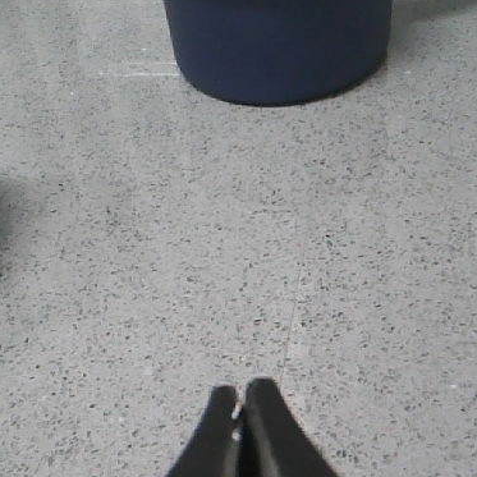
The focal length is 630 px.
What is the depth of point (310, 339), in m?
0.29
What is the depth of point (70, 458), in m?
0.26
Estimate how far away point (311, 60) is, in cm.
40.3
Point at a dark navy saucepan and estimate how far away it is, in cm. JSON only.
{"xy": [281, 36], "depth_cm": 38.9}
